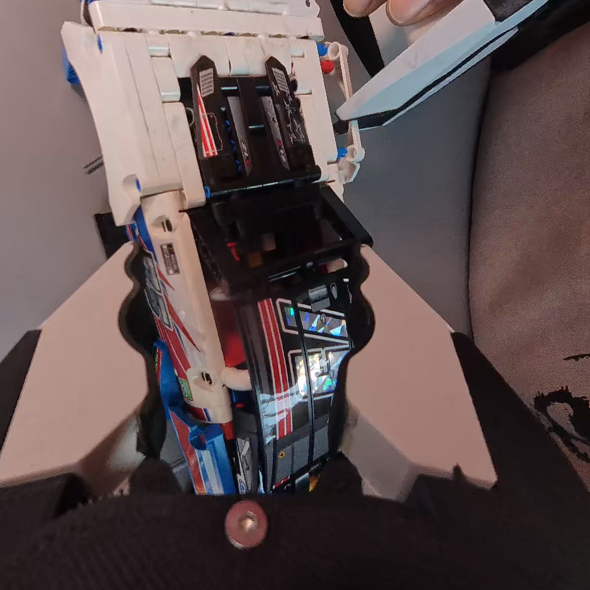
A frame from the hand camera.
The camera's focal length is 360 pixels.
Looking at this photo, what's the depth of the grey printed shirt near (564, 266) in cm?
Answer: About 28.5 cm.
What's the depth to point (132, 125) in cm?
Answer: About 11.8 cm.
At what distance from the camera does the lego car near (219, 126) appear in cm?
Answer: About 13.5 cm.
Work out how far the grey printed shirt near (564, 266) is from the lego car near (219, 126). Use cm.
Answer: About 26.9 cm.
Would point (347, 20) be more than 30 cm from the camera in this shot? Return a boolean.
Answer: False
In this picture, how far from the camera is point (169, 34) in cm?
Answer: About 12.3 cm.
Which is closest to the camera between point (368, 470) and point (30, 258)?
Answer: Point (368, 470).
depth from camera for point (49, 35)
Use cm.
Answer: About 13.5 cm.
